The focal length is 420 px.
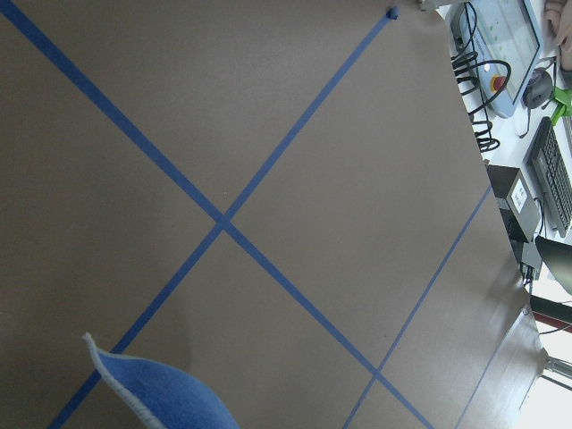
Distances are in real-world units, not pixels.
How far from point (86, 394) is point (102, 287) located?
96 millimetres

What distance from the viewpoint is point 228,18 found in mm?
367

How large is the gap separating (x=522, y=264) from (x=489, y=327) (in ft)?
0.919

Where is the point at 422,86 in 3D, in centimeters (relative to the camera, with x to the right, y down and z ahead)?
(18.5, -17.9, 56.8)

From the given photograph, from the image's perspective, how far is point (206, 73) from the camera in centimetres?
36.4

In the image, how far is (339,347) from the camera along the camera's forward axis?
0.571 m

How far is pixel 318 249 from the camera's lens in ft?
1.653

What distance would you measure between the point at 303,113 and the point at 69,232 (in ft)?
0.835

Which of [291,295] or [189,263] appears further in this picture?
[291,295]

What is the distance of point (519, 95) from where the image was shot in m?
0.933

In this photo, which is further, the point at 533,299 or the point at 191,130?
the point at 533,299

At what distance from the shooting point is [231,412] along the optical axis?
0.466 meters

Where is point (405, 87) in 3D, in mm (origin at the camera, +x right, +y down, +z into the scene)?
(155, -170, 544)

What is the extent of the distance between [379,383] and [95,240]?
50.5 centimetres

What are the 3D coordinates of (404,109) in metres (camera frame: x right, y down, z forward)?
(0.157, -0.143, 0.553)

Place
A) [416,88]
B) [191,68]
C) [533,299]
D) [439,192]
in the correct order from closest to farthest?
[191,68], [416,88], [439,192], [533,299]

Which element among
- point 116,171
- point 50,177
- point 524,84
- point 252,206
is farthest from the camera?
point 524,84

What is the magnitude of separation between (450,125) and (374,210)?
0.651ft

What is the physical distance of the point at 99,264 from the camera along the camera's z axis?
13.35 inches

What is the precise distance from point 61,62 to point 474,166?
0.635 m

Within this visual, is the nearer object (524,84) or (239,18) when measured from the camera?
(239,18)

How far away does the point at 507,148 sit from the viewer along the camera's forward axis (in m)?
0.998

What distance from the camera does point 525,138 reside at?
1059 mm
